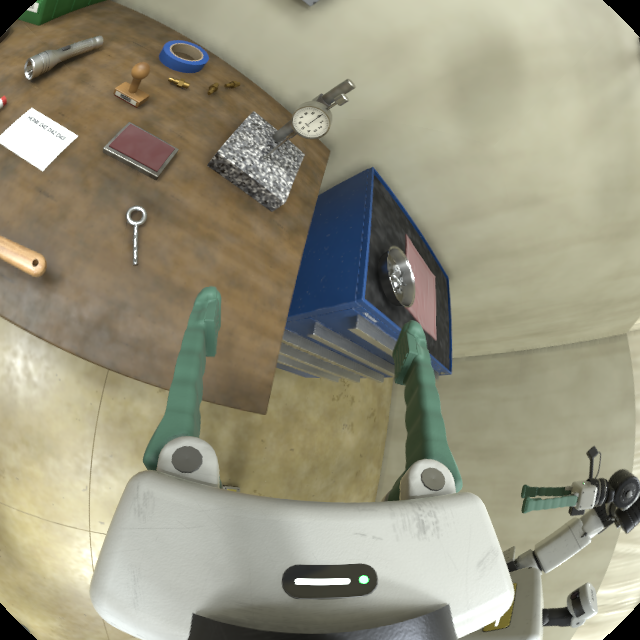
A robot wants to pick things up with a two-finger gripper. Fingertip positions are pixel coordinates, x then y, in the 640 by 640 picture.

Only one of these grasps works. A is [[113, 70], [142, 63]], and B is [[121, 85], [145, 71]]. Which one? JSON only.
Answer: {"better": "B", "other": "misses"}

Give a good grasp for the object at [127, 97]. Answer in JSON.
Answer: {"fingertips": [[127, 74], [148, 84]]}

